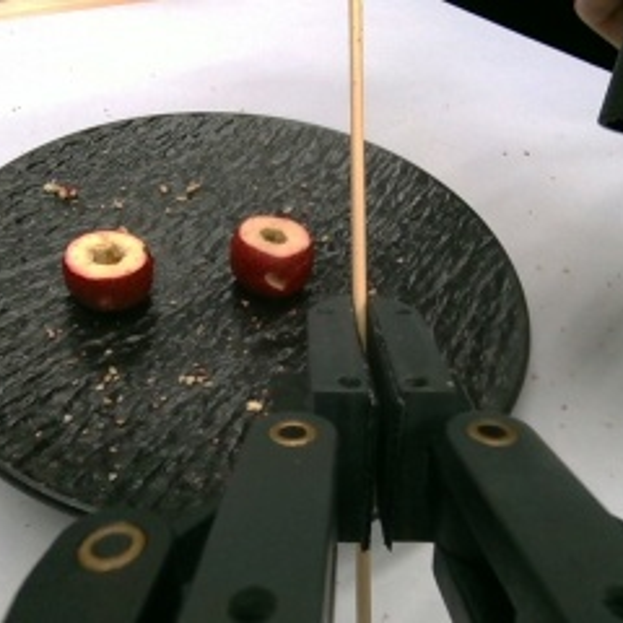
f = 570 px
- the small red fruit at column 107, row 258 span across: 1 inch
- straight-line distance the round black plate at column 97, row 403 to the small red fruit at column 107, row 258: 2 inches
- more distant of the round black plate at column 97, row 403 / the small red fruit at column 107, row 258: the small red fruit
